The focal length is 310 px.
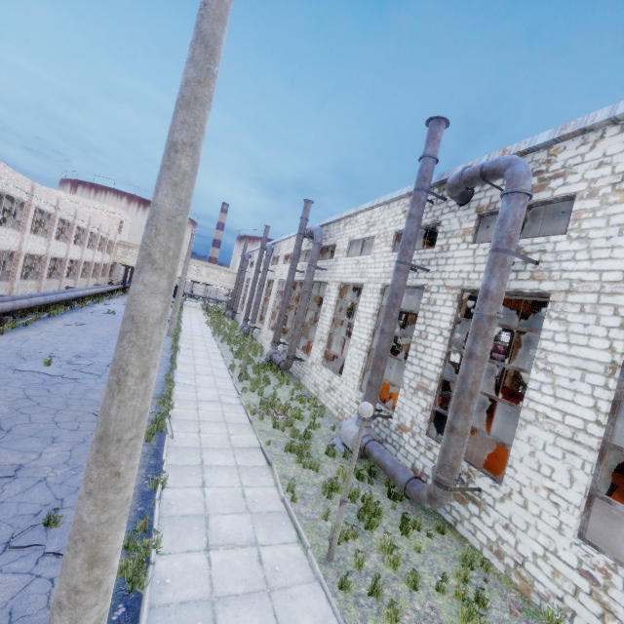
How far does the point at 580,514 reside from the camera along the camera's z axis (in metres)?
6.49

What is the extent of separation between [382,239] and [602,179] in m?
8.73

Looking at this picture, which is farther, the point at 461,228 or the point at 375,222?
the point at 375,222

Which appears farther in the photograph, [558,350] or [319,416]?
[319,416]

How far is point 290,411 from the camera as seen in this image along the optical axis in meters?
14.3

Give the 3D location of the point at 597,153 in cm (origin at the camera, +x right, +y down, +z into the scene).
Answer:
(689, -383, 754)

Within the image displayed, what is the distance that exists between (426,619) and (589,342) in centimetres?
655

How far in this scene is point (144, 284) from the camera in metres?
2.84

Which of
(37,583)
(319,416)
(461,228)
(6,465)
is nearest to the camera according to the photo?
(37,583)

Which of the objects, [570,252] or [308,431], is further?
[308,431]

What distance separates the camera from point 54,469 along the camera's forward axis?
7.43m

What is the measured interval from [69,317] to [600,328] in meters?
30.0

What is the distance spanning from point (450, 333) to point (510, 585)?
21.4ft

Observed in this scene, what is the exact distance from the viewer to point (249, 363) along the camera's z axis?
22344mm

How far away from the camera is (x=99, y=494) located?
2.87 metres

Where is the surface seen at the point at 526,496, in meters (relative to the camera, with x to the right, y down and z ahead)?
(5.08, 4.39, 7.41)

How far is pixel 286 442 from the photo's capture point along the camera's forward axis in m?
11.7

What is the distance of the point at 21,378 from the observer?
1173 centimetres

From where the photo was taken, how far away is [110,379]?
287 centimetres

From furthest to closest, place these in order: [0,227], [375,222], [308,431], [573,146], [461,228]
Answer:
[0,227]
[375,222]
[308,431]
[461,228]
[573,146]

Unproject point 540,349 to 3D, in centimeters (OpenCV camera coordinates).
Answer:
(570, 94, 778)

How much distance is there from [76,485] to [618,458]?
53.5 feet

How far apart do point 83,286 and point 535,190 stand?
144 ft
